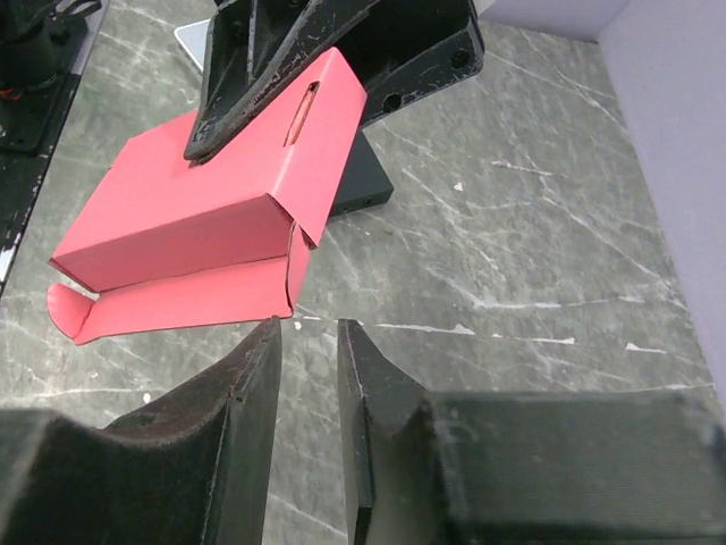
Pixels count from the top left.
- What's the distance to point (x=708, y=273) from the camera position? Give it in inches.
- Approximately 22.8 inches
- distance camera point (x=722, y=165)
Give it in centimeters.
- Approximately 58.1 centimeters
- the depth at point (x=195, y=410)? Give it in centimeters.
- Approximately 7.9 centimeters
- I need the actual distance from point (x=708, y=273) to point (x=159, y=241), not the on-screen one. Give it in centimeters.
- Approximately 61.7 centimeters
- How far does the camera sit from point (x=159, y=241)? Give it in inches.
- Approximately 6.8 inches
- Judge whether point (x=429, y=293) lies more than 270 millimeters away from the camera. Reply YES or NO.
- YES
